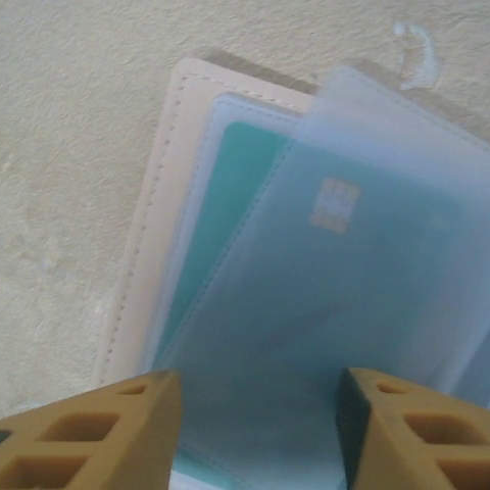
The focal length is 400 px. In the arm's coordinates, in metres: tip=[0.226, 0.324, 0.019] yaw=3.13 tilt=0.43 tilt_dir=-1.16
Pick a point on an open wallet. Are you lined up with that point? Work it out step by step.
Open wallet: at (145, 256)
Spot straight below the gripper: (263, 386)
Gap right in the image ≈ -0.031 m
Gap up in the image ≈ 0.030 m
Image right, in the arm's axes = (cos(yaw), sin(yaw)) = (cos(3.13), sin(3.13)) = (-1.000, 0.012)
Image up, in the arm's axes = (-sin(yaw), cos(yaw)) = (-0.012, -1.000)
Move = gap right × image right + gap up × image up = -0.031 × (-1.000, 0.012) + 0.030 × (-0.012, -1.000) = (0.031, -0.030) m
Goal = tip + move = (0.226, 0.324) + (0.031, -0.030) = (0.257, 0.294) m
Distance to move = √(0.031² + (-0.030)²) = 0.043 m
Lined up (within 0.02 m)? 0.043 ≥ 0.02, so no
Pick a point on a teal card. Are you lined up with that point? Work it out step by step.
Teal card: at (232, 193)
Spot straight below the gripper: (263, 386)
Gap right in the image ≈ -0.008 m
Gap up in the image ≈ 0.045 m
Image right, in the arm's axes = (cos(yaw), sin(yaw)) = (cos(3.13), sin(3.13)) = (-1.000, 0.012)
Image up, in the arm's axes = (-sin(yaw), cos(yaw)) = (-0.012, -1.000)
Move = gap right × image right + gap up × image up = -0.008 × (-1.000, 0.012) + 0.045 × (-0.012, -1.000) = (0.007, -0.045) m
Goal = tip + move = (0.226, 0.324) + (0.007, -0.045) = (0.233, 0.279) m
Distance to move = √(0.007² + (-0.045)²) = 0.046 m
Lined up (within 0.02 m)? 0.046 ≥ 0.02, so no
